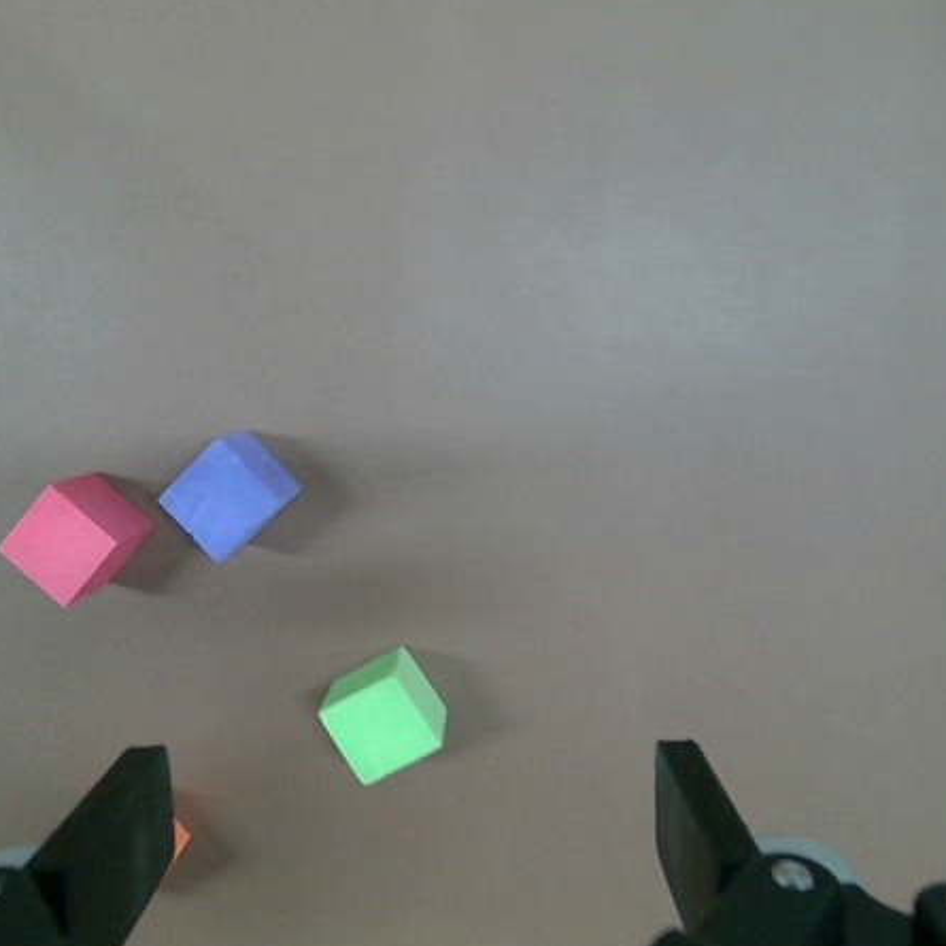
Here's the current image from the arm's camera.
- At what distance from the camera does the purple block at (232,492) appear? (in cm) Return JSON.
- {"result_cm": 52.9}
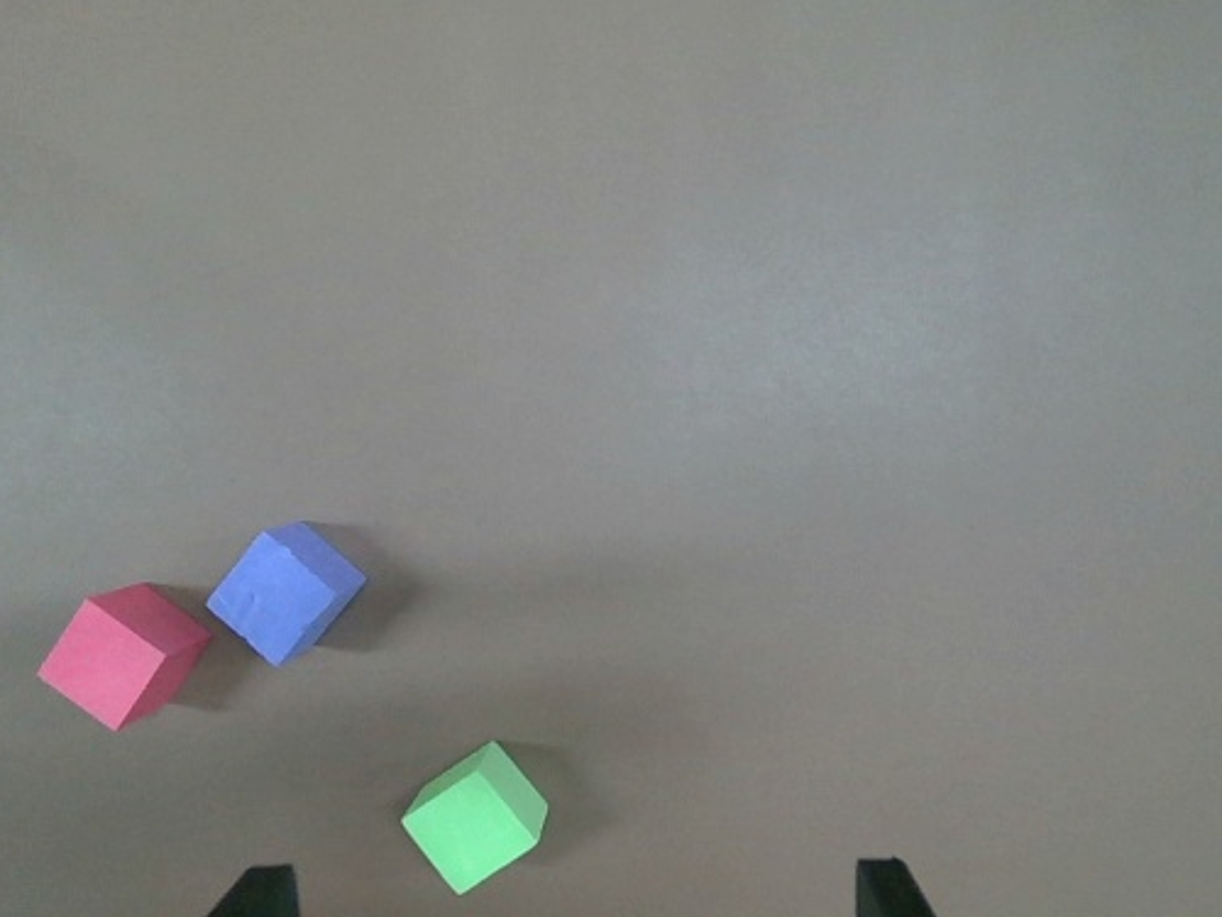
- At what distance from the camera does the green cube at (477,817) appear? (in cm) Return JSON.
- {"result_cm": 57.0}
